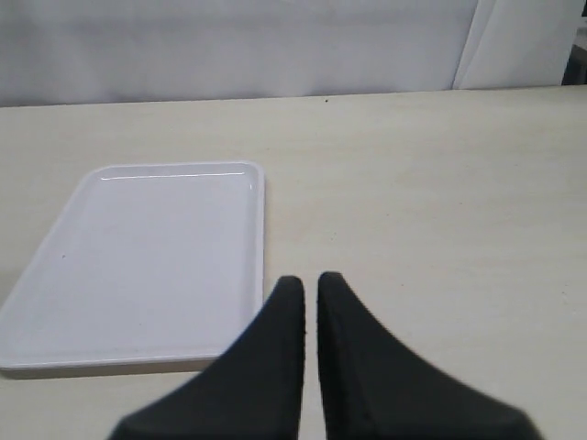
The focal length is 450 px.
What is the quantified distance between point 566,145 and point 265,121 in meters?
0.398

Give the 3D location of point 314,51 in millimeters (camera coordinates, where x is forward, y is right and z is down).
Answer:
(699, 32, -232)

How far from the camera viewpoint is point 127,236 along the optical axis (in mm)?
436

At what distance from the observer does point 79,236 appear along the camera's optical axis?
435 millimetres

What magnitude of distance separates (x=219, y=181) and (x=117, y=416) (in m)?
0.280

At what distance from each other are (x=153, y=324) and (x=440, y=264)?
247 millimetres

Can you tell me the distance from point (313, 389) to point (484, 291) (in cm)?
16.9

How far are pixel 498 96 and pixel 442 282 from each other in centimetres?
46.0

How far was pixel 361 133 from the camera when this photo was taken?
2.027ft

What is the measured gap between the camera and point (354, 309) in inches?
3.68

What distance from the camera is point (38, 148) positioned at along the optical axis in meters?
0.587

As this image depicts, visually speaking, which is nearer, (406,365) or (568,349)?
(406,365)

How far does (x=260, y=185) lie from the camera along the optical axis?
492mm

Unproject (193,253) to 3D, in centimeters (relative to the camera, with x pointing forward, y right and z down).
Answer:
(41.5, -9.1, 4.7)

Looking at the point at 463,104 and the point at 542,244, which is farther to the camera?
the point at 463,104

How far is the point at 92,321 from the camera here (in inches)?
13.81

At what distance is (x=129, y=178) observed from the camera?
52.2cm

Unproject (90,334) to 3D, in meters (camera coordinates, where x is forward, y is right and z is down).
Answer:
(0.340, -0.151, 0.099)

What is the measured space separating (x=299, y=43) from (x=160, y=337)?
50.2cm

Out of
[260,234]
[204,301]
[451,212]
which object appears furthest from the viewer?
[451,212]

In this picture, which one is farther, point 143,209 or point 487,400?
point 143,209

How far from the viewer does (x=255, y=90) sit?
0.730 m

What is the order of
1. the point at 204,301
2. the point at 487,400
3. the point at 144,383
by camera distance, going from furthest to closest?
1. the point at 204,301
2. the point at 144,383
3. the point at 487,400
